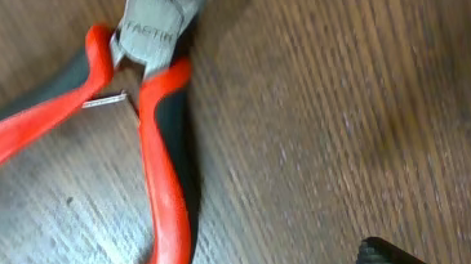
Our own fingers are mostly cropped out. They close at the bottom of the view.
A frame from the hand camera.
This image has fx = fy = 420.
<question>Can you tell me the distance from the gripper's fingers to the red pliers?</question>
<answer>around 5.5 cm</answer>
